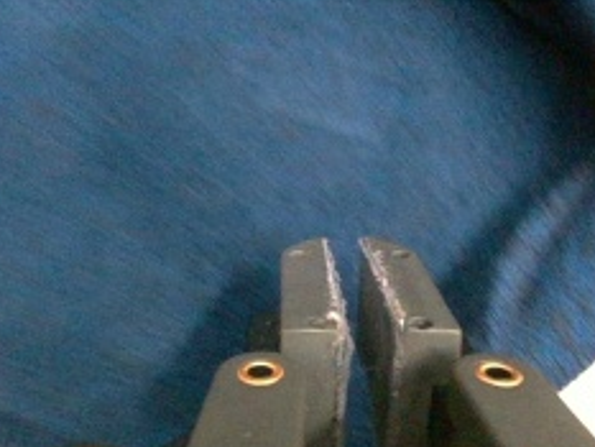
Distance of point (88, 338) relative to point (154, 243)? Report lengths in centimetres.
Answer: That's roughly 2.5 cm.
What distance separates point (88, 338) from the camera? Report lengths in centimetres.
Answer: It's about 11.8 cm away.
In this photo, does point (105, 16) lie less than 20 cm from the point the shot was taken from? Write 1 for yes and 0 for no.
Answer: 1
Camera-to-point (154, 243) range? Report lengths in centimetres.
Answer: That's 12.5 cm.
